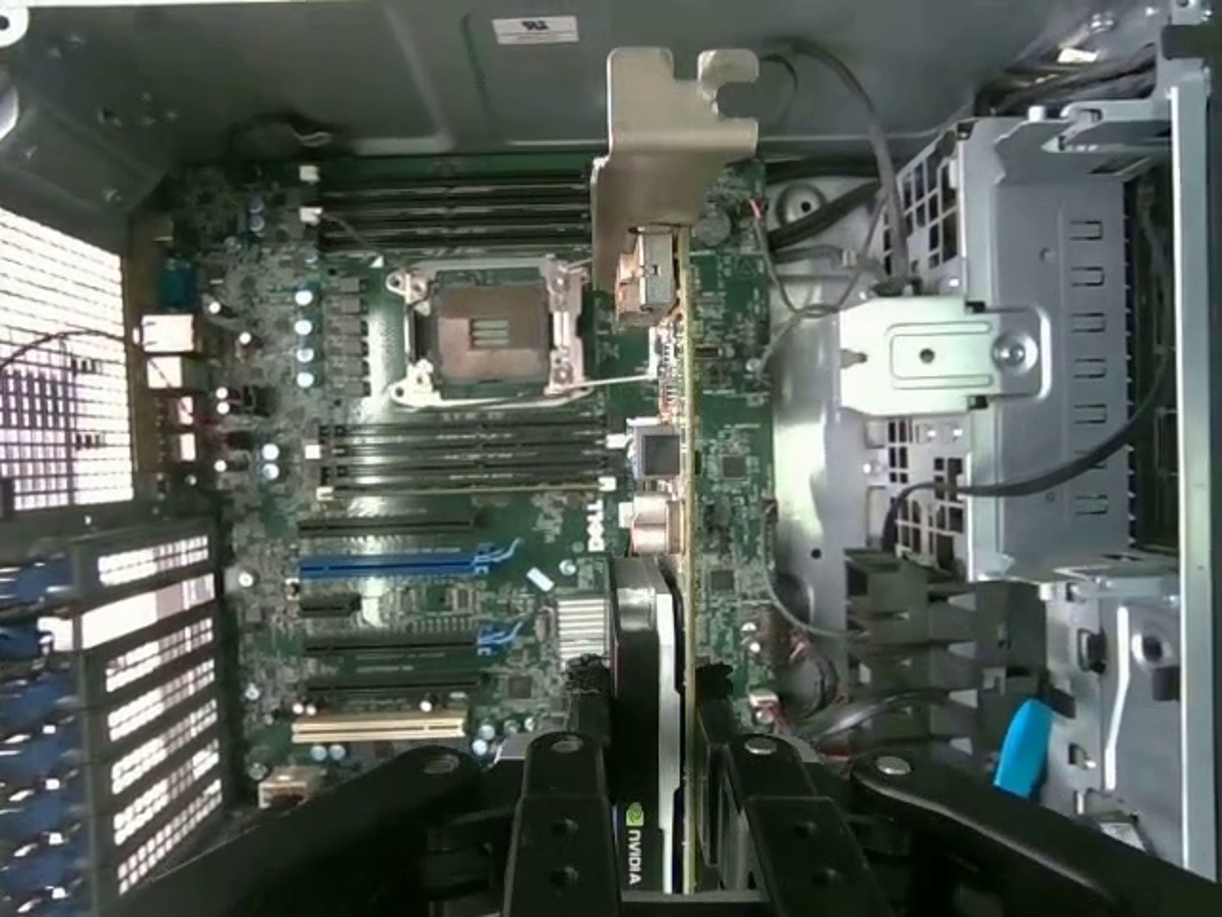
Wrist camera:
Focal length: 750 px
Query: Scanning this image right to left, as in Arabic, would you reach the silver bracket near column 919, row 354 after or before the centre? Return JSON.
Result: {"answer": "before"}
Query: Suppose a robot must pull the silver bracket near column 919, row 354, not push it, so it lines up with the image centre. Which side of the silver bracket near column 919, row 354 should the gripper hold, right or left? Return JSON.
Result: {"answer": "left"}
